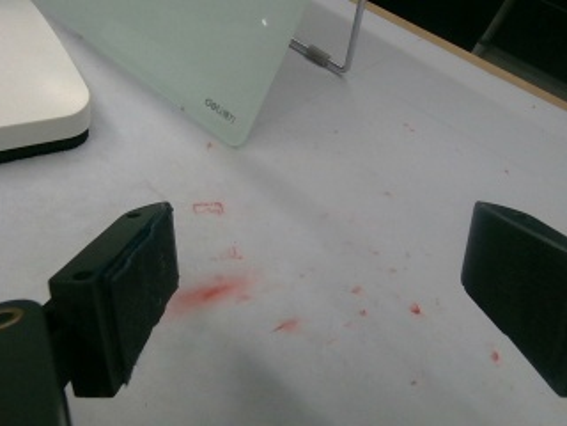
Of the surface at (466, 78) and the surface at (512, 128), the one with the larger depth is the surface at (466, 78).
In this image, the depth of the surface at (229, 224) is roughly 6.9 in.
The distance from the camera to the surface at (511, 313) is 3.2 in.
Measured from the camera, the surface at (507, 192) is 9.7 in away.
